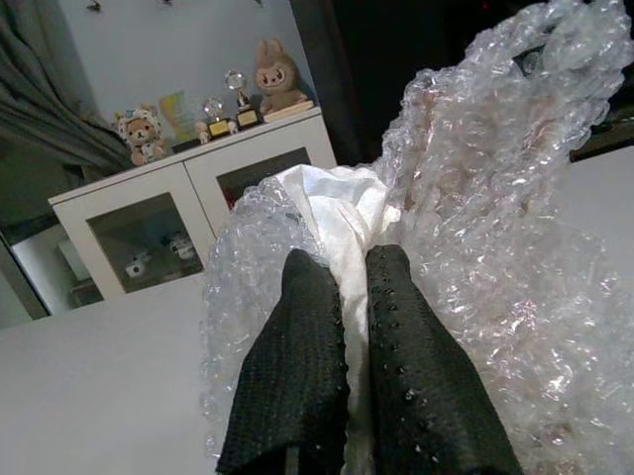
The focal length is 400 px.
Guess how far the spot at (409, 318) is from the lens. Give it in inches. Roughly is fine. Estimated at 3 in.
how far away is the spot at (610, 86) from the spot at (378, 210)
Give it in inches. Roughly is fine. It's about 3 in.
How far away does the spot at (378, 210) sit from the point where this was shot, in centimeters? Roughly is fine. Somewhere near 11 cm.
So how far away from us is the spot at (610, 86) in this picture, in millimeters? Close to 117 mm.
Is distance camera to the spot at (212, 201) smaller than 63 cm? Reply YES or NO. NO
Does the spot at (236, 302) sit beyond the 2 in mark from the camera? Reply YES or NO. YES
